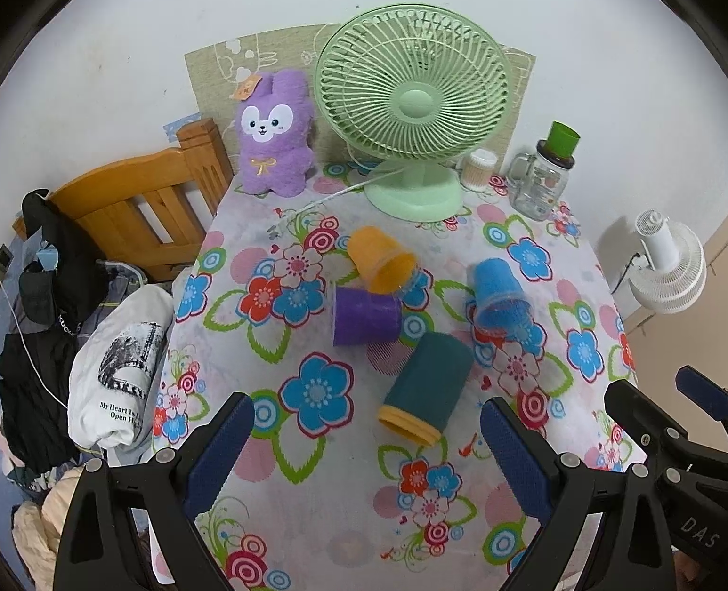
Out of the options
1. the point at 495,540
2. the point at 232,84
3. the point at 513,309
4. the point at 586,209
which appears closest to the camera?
the point at 495,540

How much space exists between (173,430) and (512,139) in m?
0.745

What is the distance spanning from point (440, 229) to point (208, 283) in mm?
365

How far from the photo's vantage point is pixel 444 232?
437 mm

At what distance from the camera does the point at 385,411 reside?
0.254 m

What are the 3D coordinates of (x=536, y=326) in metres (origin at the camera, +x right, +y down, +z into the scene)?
(0.240, 0.040, 0.351)

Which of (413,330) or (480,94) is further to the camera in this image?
(413,330)

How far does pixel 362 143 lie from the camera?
330mm

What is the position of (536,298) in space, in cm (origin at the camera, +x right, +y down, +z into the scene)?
(25.4, 0.1, 37.4)

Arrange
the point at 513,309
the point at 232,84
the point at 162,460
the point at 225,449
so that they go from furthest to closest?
1. the point at 232,84
2. the point at 513,309
3. the point at 225,449
4. the point at 162,460

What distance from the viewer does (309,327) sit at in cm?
35.1

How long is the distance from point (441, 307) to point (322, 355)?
0.163m

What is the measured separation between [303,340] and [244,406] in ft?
0.799

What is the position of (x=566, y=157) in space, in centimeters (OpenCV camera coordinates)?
(33.1, -23.4, 35.0)

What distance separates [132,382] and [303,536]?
1.321ft

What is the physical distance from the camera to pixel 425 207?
1.458 ft

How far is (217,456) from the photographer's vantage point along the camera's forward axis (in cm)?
7.4

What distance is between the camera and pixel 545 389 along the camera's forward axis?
303 mm

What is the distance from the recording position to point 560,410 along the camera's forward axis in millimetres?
286

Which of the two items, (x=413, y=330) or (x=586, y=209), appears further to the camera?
(x=586, y=209)

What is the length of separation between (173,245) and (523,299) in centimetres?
82.0

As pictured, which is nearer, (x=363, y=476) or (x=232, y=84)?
(x=363, y=476)

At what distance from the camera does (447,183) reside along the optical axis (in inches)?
18.58
